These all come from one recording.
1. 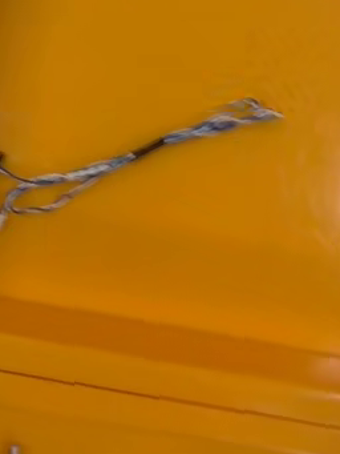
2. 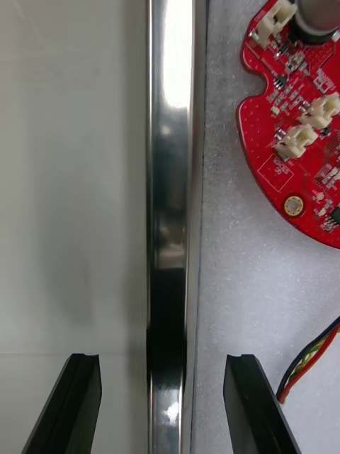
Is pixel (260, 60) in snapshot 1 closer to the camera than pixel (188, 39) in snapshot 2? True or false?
false
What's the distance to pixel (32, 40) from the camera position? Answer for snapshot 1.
approximately 27.0cm
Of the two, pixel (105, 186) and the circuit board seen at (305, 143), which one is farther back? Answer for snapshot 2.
pixel (105, 186)
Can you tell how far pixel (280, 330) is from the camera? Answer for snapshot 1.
approximately 28.3cm
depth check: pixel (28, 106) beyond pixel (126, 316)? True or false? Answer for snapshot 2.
false
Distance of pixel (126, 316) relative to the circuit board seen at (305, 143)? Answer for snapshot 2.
approximately 9.0cm
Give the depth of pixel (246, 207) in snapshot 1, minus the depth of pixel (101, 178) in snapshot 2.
17.9cm
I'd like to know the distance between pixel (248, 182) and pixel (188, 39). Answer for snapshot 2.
approximately 4.8cm
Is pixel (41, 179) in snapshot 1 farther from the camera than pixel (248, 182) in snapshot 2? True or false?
true
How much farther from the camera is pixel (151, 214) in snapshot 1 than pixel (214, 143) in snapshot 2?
18.7cm
